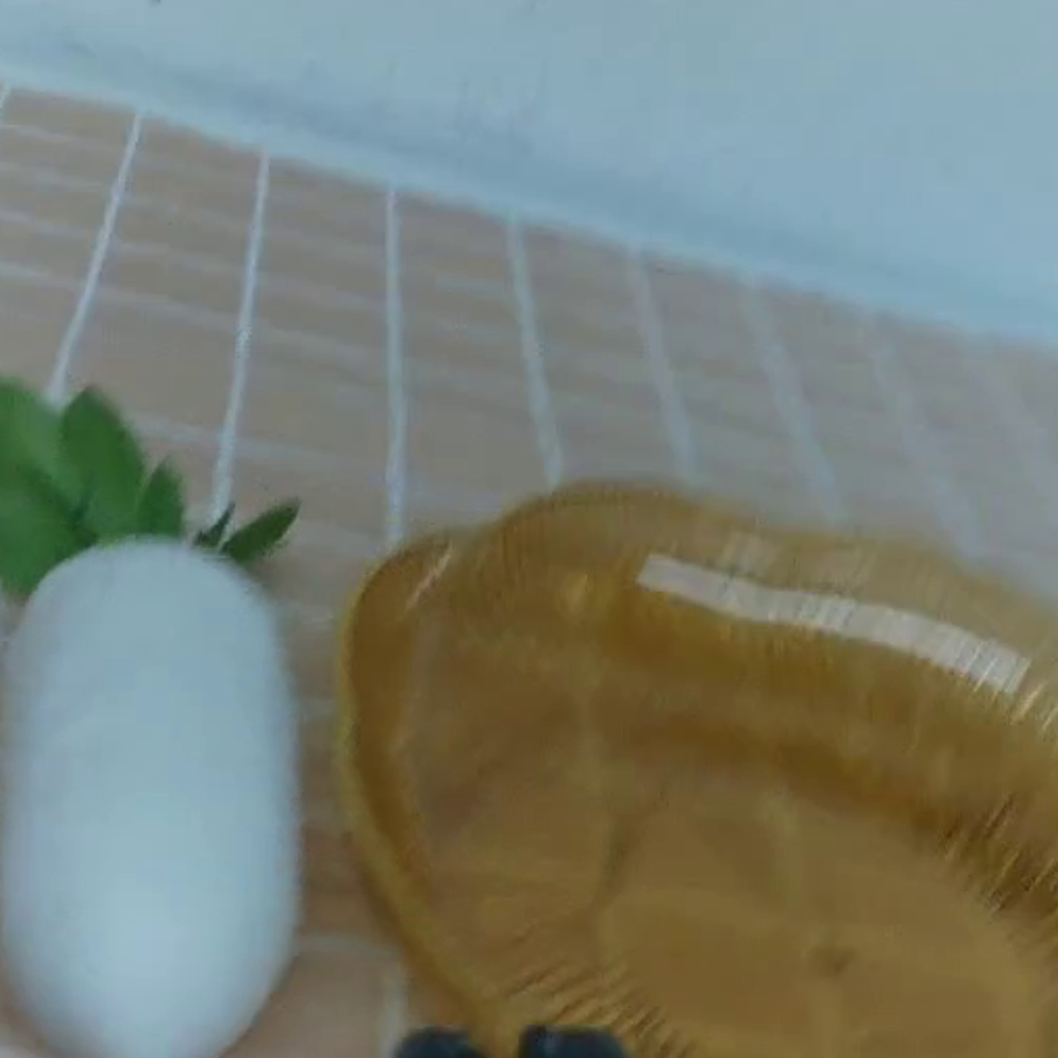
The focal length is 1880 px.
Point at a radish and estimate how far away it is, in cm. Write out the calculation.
Position in the image: (148, 765)
Edge pixels: (0, 731), (294, 729)
Apparent size = √((294 − 0)² + (731 − 729)²) = 294 px
True size ≈ 5.3 cm
Distance = focal length × true size / apparent size = 1880 × 5.3 / 294 = 33.9 cm
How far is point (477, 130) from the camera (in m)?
0.714
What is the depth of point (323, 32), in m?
0.691
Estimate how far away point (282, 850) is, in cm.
33.0
